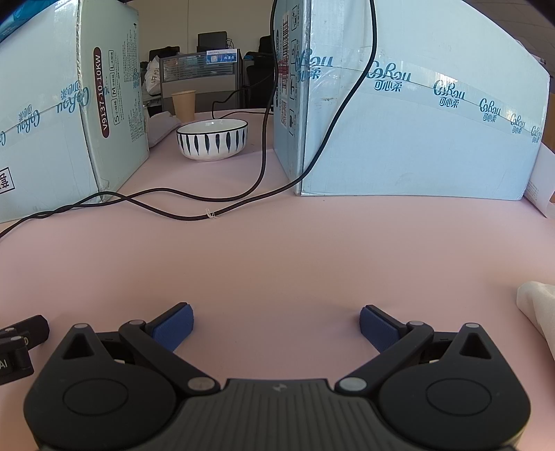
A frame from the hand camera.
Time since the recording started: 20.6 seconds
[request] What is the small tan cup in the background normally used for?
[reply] Holding drinks
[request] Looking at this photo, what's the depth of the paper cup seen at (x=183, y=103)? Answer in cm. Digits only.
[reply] 61.8
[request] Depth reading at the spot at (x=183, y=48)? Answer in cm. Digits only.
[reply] 260.5
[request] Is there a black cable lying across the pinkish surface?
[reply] Yes, a black cable runs across the surface.
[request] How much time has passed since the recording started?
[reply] 20.6 seconds
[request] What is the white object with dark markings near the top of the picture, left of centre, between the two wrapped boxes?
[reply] It is a white bowl with dark markings around its side.
